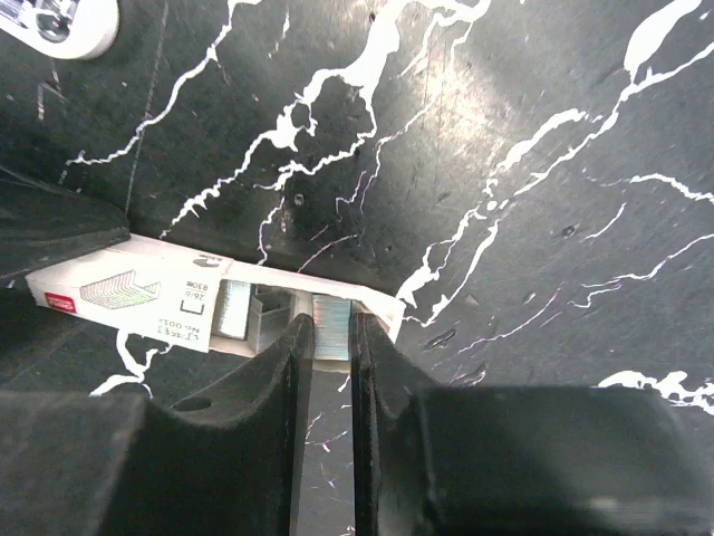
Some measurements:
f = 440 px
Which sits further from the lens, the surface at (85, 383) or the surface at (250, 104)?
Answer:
surface at (85, 383)
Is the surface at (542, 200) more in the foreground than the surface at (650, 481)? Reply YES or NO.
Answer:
NO
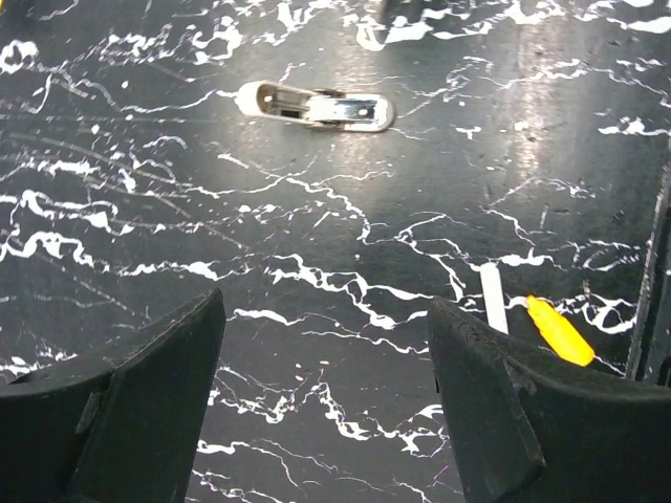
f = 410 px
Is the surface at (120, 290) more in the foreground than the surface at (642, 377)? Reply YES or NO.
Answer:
NO
